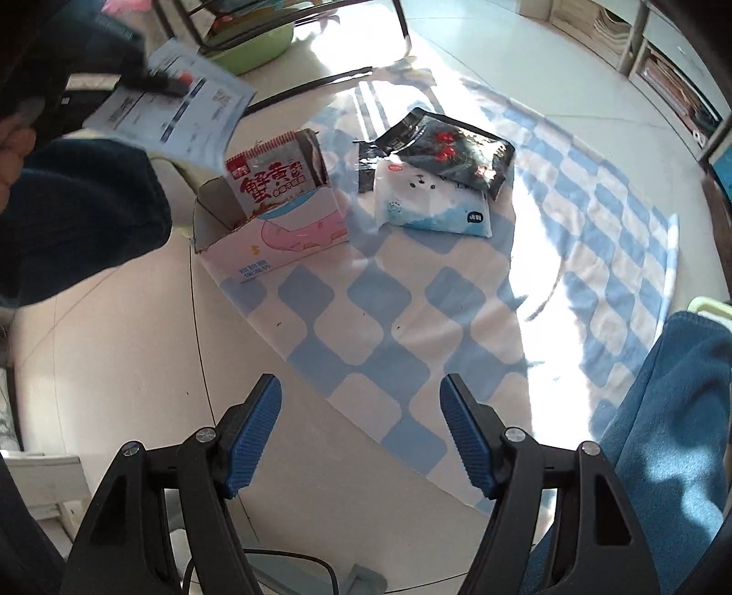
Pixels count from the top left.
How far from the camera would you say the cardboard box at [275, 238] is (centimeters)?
27.5

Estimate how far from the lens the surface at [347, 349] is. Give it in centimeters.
29.1

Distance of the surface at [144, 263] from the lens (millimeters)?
376

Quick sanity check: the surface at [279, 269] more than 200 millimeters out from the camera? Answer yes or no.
yes

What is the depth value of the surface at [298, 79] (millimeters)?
501

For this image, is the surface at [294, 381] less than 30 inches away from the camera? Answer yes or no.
yes

